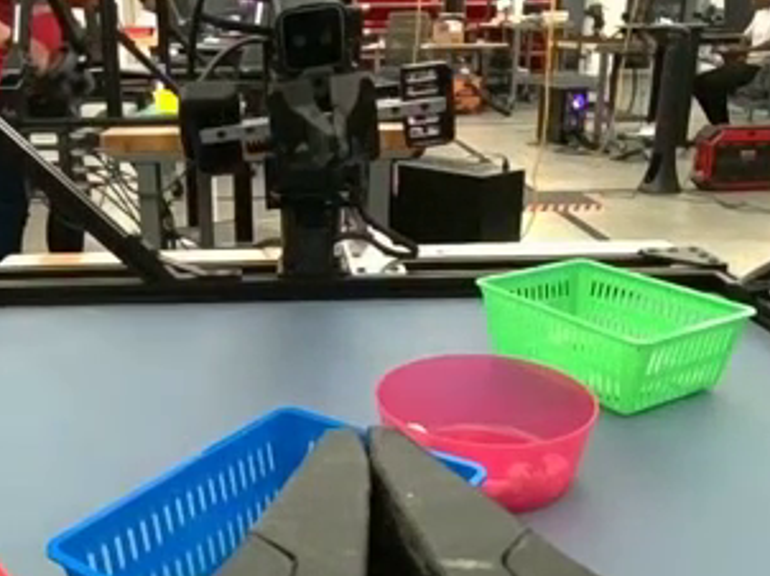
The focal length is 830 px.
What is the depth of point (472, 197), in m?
2.382
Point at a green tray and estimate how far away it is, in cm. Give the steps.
Position in the image: (648, 347)
Edges: (485, 301), (722, 370)
Span in pixels = sqrt((722 - 485)^2 + (370 - 301)^2) = 247 px
Actual span ≈ 16.0 cm
Distance = focal length * actual span / span in pixels = 830 * 16.0 / 247 = 53.8 cm
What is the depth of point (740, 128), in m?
3.820
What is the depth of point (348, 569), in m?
0.069
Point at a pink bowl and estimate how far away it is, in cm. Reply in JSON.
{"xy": [490, 409], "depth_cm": 50.3}
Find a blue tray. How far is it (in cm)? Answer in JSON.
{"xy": [156, 544], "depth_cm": 35.1}
